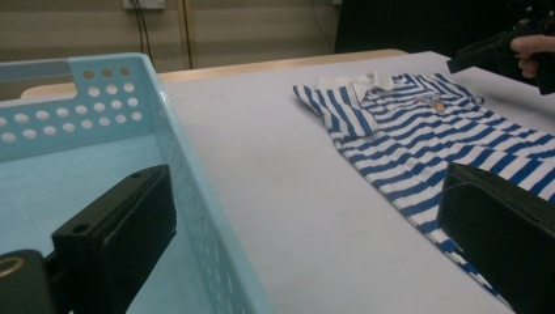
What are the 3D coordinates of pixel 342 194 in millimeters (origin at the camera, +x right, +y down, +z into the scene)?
(57, 33, 254)

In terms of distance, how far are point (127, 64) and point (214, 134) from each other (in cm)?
10.7

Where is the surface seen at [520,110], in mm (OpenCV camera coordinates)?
(368, -71, 428)

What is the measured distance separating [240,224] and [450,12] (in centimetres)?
132.0

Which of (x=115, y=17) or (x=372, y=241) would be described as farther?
(x=115, y=17)

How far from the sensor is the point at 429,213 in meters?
0.24

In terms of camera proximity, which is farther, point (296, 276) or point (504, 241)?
point (296, 276)

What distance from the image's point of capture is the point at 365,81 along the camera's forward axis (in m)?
0.45

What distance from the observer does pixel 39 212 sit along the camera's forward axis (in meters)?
0.21

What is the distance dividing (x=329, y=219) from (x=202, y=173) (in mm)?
130

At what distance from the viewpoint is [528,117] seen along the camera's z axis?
1.347ft

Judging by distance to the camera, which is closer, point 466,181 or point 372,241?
point 466,181

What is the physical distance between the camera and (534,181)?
0.27m

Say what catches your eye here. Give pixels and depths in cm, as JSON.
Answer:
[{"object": "basket wall", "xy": [196, 196], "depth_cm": 13.5}, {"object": "romper", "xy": [405, 123], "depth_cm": 36.1}]

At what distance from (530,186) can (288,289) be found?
9.99 inches

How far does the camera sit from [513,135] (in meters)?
0.34

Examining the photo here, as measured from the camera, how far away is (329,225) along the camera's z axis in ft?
0.73

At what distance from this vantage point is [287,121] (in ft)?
1.17
